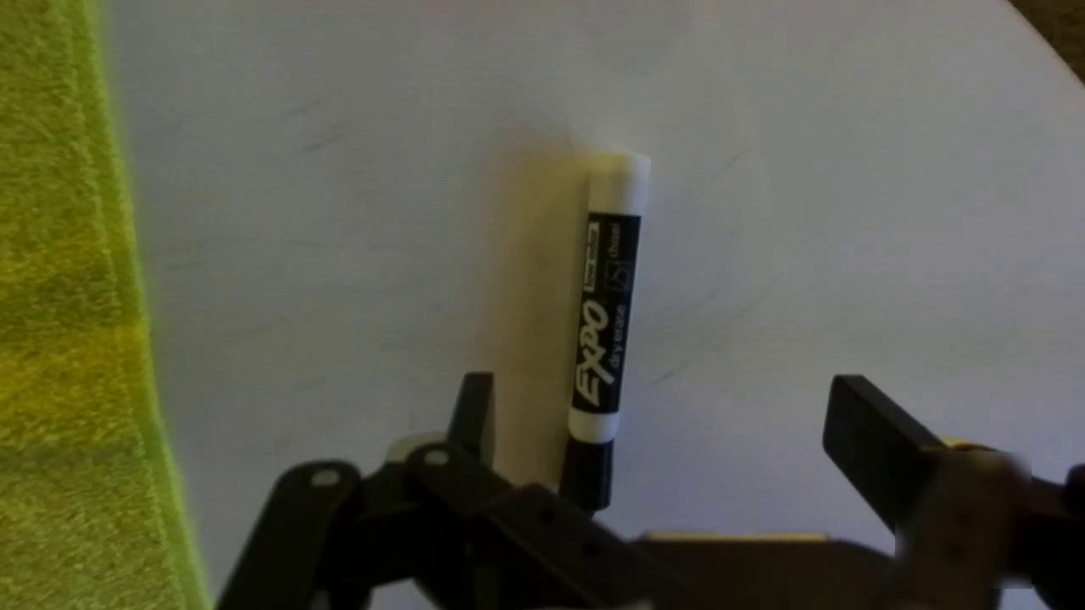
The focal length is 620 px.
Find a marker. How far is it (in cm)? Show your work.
Location: (620, 170)
Edges: (577, 329), (628, 334)
Size in pixels = sqrt((628 - 577)^2 + (334 - 329)^2) = 51 px
True size ≈ 1.7 cm
Distance from the camera = focal length * true size / size in pixels = 620 * 1.7 / 51 = 20.7 cm
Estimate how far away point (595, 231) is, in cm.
19.9
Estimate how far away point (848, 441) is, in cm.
14.9
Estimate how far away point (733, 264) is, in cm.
22.0
